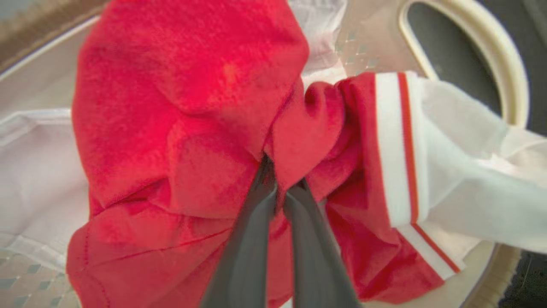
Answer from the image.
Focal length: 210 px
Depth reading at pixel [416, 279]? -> 12.8cm.
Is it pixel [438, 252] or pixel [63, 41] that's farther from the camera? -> Pixel [63, 41].
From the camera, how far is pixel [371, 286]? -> 13.3cm.
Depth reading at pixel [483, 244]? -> 12.1cm.
